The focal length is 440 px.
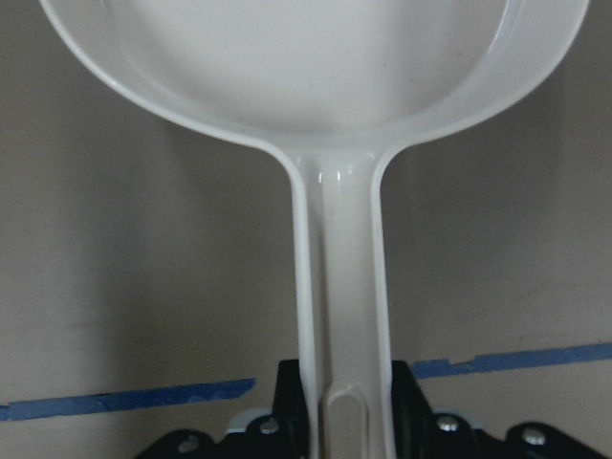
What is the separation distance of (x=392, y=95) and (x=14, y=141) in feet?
0.628

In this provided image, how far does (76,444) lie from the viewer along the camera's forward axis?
236mm

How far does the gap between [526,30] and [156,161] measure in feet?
0.612

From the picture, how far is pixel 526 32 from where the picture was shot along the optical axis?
192 millimetres

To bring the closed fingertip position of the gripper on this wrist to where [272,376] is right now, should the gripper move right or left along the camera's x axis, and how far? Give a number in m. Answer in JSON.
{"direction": "left", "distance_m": 0.033}

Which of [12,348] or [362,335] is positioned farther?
[12,348]

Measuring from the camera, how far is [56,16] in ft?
0.516

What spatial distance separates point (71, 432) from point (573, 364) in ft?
0.943

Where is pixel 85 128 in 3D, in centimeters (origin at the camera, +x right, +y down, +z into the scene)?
(-11.5, -5.3, 22.9)

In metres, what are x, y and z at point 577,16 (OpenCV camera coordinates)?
(0.103, -0.082, 0.169)

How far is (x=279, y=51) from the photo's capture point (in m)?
0.205

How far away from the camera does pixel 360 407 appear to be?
0.468ft

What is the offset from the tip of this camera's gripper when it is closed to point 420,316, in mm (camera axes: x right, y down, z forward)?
(51, -9, 92)

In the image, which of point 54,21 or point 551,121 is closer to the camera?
point 54,21

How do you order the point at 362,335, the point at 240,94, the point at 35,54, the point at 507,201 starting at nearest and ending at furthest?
the point at 362,335
the point at 240,94
the point at 35,54
the point at 507,201

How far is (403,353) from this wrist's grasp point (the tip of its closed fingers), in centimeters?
10.2

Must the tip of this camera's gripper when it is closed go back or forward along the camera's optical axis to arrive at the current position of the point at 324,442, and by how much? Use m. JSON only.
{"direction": "back", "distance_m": 0.019}

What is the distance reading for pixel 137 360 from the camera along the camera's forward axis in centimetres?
23.7

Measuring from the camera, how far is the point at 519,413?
262mm

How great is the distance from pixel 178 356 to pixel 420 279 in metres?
0.140

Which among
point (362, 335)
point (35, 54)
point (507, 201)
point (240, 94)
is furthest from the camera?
point (507, 201)

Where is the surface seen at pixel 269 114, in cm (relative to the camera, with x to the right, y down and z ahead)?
(-1.8, -5.4, 20.6)

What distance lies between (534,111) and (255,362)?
21.2 centimetres

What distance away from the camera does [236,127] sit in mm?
204

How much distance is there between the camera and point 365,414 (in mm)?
143

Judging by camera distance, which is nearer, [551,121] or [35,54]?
[35,54]
